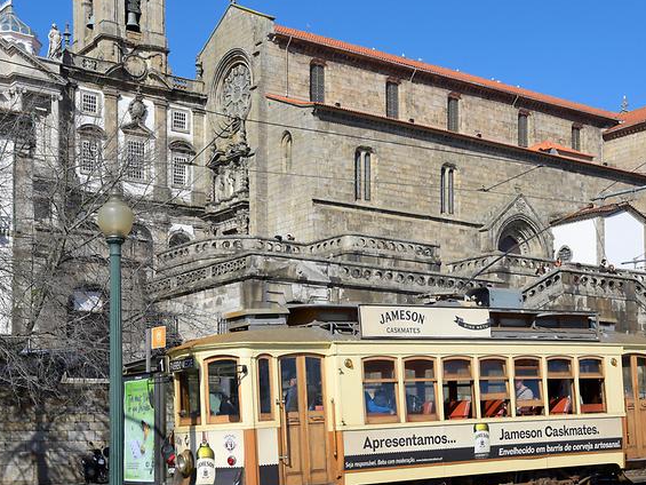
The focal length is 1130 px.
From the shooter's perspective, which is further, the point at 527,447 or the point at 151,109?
the point at 151,109

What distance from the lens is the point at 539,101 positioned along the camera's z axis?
55.7 meters

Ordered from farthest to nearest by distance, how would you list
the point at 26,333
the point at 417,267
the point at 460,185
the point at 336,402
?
the point at 460,185, the point at 417,267, the point at 26,333, the point at 336,402

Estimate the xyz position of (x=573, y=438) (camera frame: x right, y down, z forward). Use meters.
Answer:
(4.22, 3.30, 19.16)

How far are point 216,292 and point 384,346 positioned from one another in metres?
19.3

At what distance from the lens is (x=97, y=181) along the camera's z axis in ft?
101

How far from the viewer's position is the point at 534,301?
3603 centimetres

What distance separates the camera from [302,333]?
55.0ft

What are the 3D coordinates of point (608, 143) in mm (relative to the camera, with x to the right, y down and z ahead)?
(15121, -5232, 59859)

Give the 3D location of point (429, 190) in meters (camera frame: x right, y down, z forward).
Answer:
(4.36, -2.13, 46.42)

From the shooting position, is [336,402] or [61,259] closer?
[336,402]

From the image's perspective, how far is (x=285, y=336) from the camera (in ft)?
54.3

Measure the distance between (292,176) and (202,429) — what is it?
93.5 feet

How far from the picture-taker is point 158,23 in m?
54.6

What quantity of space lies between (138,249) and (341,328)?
17323 millimetres

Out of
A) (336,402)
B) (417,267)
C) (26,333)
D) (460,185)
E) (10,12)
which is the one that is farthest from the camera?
(10,12)

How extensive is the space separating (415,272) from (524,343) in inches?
746

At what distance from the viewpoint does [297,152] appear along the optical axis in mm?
44247

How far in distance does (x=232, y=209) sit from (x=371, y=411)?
108ft

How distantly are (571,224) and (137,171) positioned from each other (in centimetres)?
2303

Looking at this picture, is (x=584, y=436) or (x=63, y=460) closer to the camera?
(x=584, y=436)

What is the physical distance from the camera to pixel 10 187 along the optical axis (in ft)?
97.1

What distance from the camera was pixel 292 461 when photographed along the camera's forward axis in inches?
640
